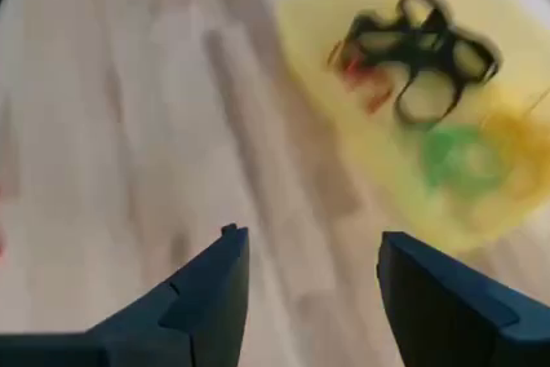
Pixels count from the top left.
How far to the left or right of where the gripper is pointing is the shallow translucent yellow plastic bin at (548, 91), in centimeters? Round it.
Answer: 22 cm to the right.
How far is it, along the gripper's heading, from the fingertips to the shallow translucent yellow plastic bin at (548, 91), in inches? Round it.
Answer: The shallow translucent yellow plastic bin at (548, 91): 11 in.
